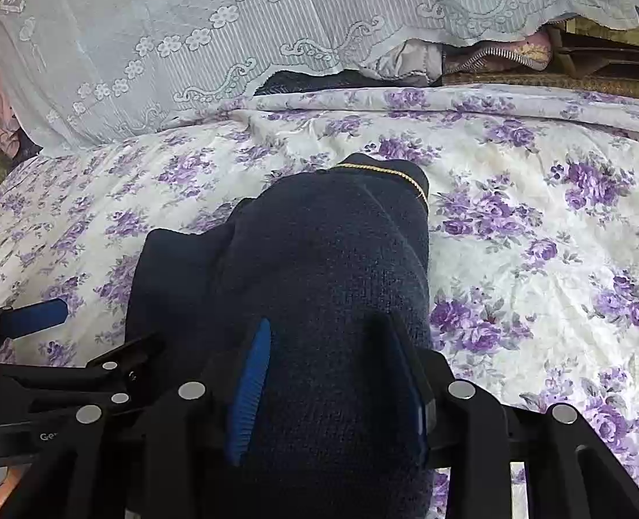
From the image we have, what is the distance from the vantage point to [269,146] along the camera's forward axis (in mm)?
371

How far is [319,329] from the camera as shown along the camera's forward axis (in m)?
0.13

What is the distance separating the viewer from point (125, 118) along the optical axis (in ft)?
2.12

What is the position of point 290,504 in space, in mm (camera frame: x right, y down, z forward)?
(-9, 70, 84)

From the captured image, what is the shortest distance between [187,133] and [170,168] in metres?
0.09

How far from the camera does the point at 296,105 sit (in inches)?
16.02

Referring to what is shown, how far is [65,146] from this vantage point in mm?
756

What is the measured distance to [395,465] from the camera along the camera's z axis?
0.09 metres

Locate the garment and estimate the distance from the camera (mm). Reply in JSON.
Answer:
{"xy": [326, 258], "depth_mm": 155}

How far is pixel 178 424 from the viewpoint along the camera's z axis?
0.07 m

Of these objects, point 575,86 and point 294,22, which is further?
point 294,22

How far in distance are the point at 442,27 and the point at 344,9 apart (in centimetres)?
14.5

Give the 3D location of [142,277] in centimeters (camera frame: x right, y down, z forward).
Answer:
(-11.6, 1.3, 21.4)

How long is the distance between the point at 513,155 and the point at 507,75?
26.4cm

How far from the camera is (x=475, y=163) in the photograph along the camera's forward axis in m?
0.25

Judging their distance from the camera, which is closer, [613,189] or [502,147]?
[613,189]

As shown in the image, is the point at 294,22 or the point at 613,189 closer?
the point at 613,189

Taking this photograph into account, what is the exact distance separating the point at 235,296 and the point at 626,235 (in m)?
0.25
